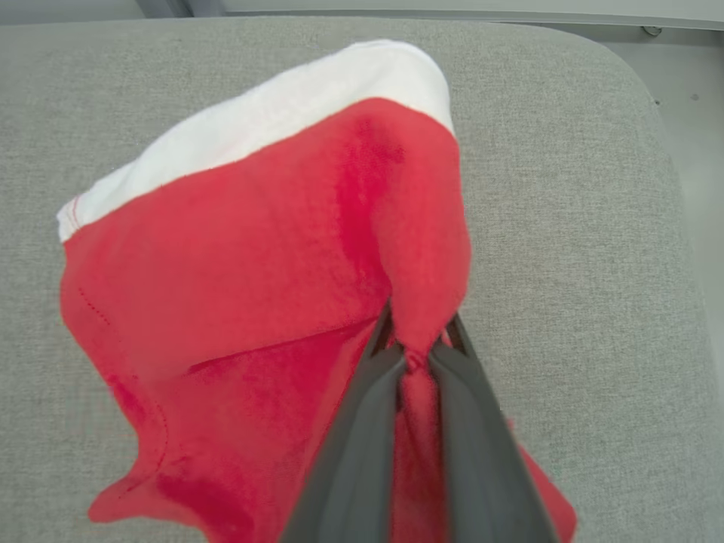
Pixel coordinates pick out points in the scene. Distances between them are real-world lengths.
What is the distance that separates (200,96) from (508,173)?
0.504 ft

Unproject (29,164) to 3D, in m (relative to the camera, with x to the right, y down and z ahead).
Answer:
(-0.145, -0.047, 0.171)

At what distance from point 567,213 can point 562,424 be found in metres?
0.10

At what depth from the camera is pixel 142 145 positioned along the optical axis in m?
0.17

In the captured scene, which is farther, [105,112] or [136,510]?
[105,112]

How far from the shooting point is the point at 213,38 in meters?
0.19

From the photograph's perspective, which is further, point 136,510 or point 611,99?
point 611,99

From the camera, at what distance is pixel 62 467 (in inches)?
6.01

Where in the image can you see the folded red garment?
[244, 264]

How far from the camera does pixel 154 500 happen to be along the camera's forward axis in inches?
5.82

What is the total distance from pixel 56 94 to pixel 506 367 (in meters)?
0.24

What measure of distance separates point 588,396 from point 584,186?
0.11 metres

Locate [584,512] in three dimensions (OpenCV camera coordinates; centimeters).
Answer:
(10.2, 11.2, 15.8)

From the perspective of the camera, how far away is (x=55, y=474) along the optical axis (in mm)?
152

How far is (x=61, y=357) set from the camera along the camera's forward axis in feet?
0.52

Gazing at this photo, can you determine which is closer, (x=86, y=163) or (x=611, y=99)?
(x=86, y=163)

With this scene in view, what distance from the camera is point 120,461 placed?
15.4 centimetres

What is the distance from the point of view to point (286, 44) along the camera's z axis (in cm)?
18.7
